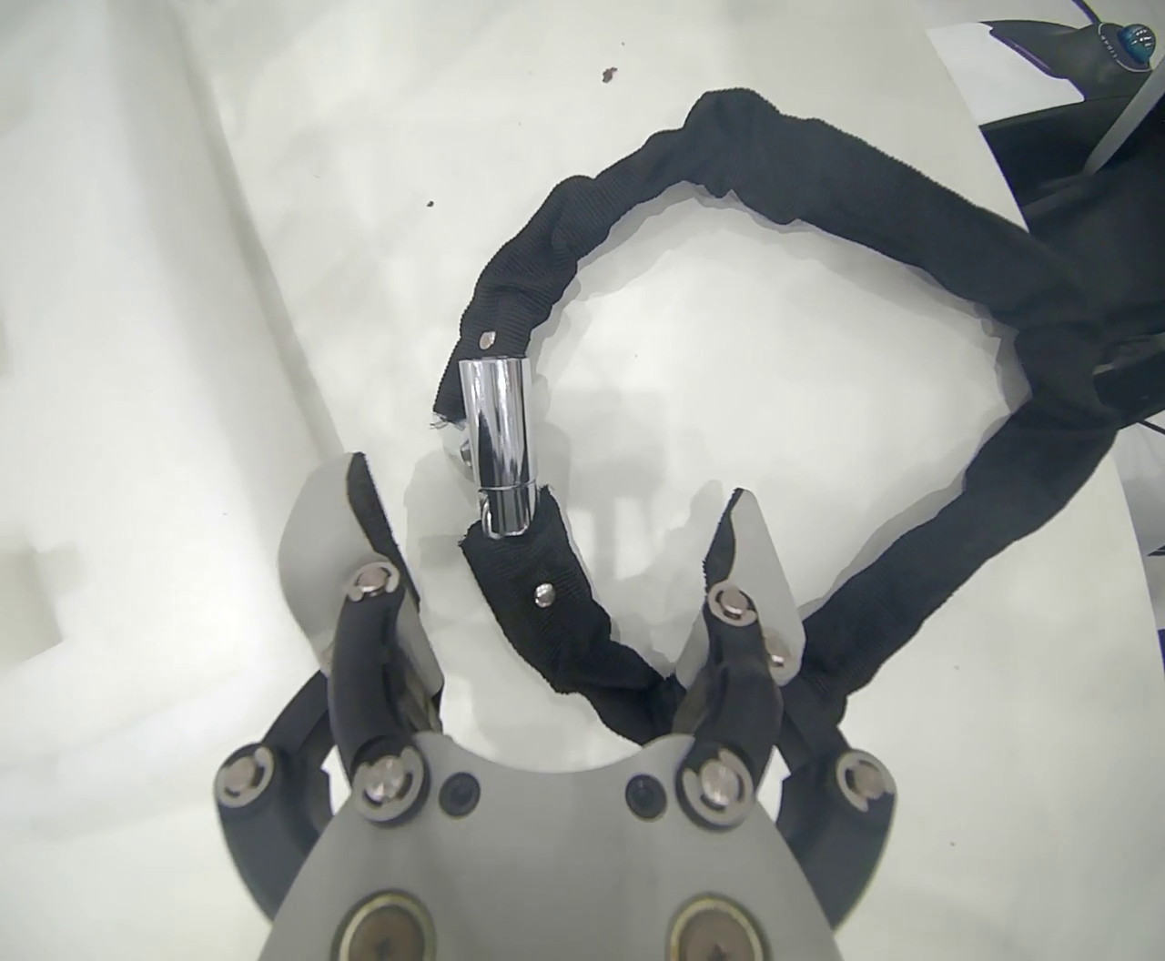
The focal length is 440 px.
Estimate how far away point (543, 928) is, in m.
0.048
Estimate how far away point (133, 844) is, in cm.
15.1
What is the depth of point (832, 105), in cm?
14.9
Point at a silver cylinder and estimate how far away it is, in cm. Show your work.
Location: (495, 385)
Edges: (493, 358), (513, 535)
Span in the image = sqrt((513 - 493)^2 + (535 - 358)^2) = 178 px
Physical span ≈ 4.8 cm
Distance from the camera = focal length * physical span / span in the image = 440 * 4.8 / 178 = 11.9 cm
